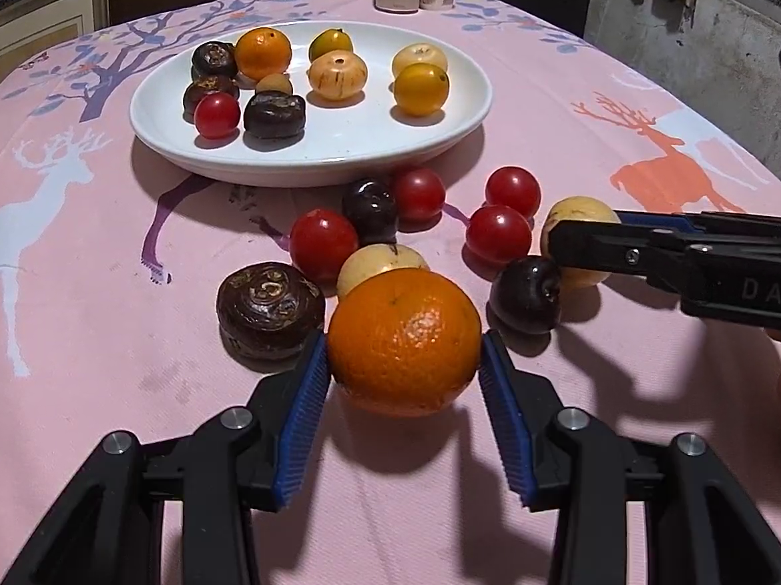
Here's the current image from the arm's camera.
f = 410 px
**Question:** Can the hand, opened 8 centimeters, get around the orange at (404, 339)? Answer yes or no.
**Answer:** Yes.

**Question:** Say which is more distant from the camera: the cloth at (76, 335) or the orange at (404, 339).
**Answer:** The cloth.

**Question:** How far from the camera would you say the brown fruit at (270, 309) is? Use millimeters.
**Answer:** 142 millimeters.

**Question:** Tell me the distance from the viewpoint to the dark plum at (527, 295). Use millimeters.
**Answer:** 156 millimeters.

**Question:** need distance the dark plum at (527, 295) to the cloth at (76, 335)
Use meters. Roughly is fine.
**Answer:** 0.20 meters.

